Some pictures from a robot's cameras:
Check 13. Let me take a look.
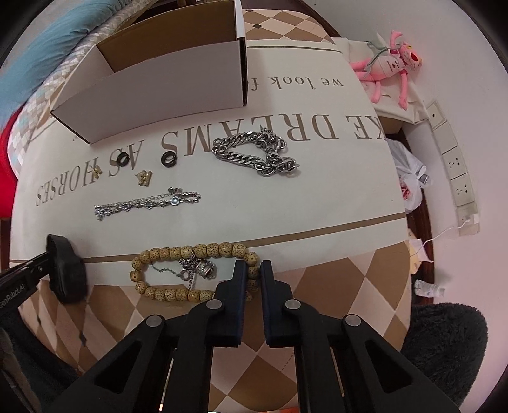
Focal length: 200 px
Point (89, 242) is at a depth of thirteen centimetres.
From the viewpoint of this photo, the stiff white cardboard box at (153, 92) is twelve centimetres away.
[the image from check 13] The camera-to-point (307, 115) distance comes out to fifteen centimetres.
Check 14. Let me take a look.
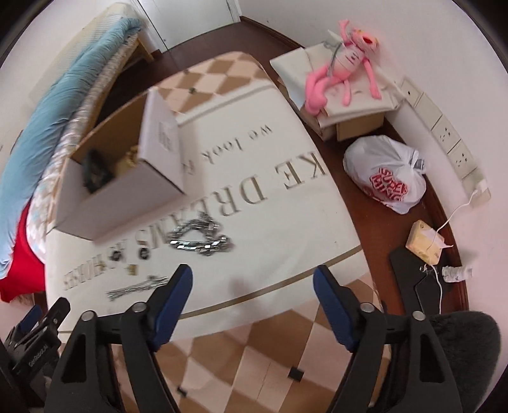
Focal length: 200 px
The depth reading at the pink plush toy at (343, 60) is forty-five centimetres.
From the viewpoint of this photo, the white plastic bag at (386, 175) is forty-three centimetres away.
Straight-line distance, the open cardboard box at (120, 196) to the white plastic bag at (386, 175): fifty-seven centimetres.
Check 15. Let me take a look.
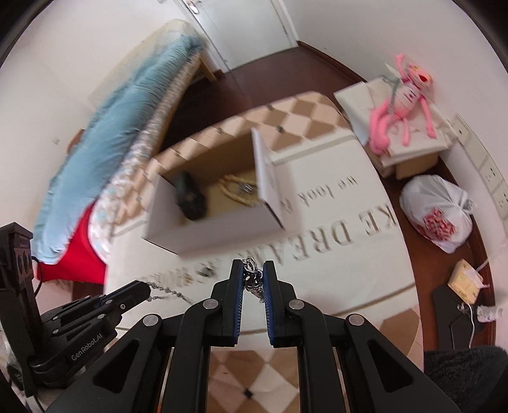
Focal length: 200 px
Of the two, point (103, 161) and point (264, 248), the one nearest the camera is point (264, 248).
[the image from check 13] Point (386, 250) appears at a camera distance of thirteen centimetres.
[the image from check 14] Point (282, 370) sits thirteen centimetres from the camera.
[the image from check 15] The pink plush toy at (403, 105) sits forty-five centimetres from the camera.
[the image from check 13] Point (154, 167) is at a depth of fourteen centimetres.
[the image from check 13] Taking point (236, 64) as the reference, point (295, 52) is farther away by seven centimetres.
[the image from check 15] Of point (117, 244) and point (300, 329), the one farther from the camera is point (117, 244).
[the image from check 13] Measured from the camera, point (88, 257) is thirteen centimetres away.
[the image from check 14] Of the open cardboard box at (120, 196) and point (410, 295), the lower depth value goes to the open cardboard box at (120, 196).
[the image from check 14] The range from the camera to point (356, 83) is fifty-one centimetres.
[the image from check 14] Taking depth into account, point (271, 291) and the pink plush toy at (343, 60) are seventy-two centimetres apart.
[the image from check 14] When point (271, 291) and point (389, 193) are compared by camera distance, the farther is point (389, 193).
